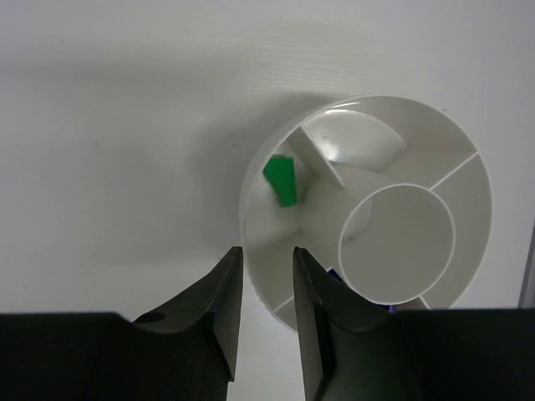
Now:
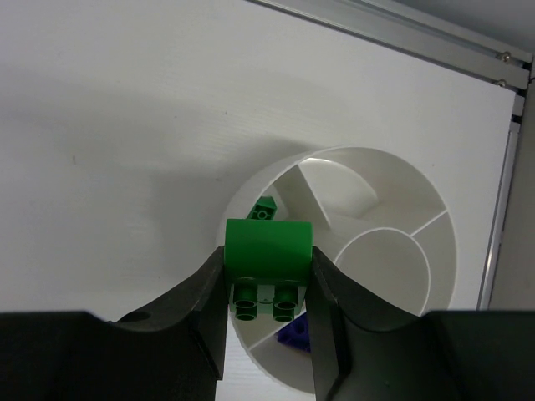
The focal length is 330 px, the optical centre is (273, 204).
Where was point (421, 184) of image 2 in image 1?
[447, 127]
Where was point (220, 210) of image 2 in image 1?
[242, 173]
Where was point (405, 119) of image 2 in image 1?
[436, 48]
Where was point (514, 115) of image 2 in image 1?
out of view
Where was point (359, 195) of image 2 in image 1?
[385, 143]
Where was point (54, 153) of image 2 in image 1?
[79, 138]
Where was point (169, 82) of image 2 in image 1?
[172, 49]
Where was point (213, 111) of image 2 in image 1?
[221, 73]
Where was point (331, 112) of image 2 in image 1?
[349, 53]
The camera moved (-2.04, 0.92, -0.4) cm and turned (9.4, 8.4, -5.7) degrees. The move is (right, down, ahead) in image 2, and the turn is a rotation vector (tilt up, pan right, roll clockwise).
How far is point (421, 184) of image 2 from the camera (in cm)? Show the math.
Match in image 1: (447, 127)
Lens distortion: small
Corrected for the turn = (447, 127) rotated by (-9.4, -8.4, 5.7) degrees = (390, 199)
Shift in x = 390 − 421 = -31 px
Pixels from centre = 390 − 273 = 117 px
Depth = (focal length × move right − pixels from centre × move ahead) ÷ shift = (330 × (-2.04) − 117 × (-0.4)) ÷ (-31) = (-673.2 − (-46.8)) ÷ (-31) = -626.4 ÷ (-31) = 20.2 cm
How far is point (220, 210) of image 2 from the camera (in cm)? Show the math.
Match in image 1: (242, 173)
Lens distortion: small
Corrected for the turn = (242, 173) rotated by (-9.4, -8.4, 5.7) degrees = (193, 222)
Shift in x = 193 − 220 = -27 px
Pixels from centre = 193 − 273 = -80 px
Depth = (focal length × move right − pixels from centre × move ahead) ÷ shift = (330 × (-2.04) − (-80) × (-0.4)) ÷ (-27) = (-673.2 − 32) ÷ (-27) = -705.2 ÷ (-27) = 26.1 cm
